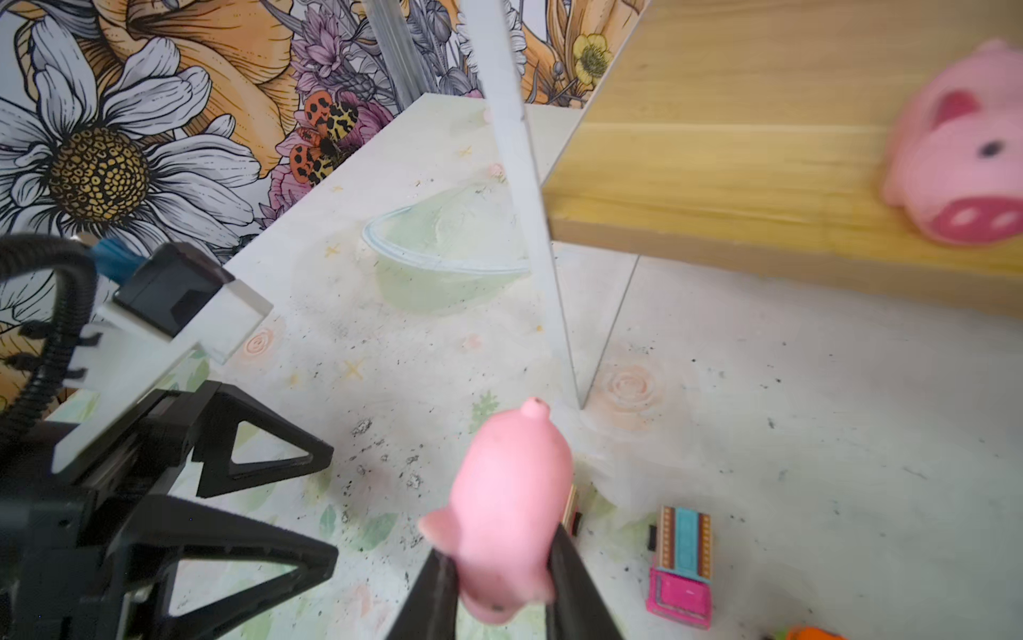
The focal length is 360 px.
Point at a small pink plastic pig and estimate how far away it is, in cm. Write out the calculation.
Position in the image: (495, 525)
Endpoints: (439, 550), (570, 484)
Size in pixels = √((570 - 439)² + (550 - 484)²) = 147 px
True size ≈ 3.3 cm
Distance from the camera = focal length · true size / size in pixels = 360 · 3.3 / 147 = 8.1 cm
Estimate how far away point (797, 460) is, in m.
0.21
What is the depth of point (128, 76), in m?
0.41
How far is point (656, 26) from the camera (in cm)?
19.5
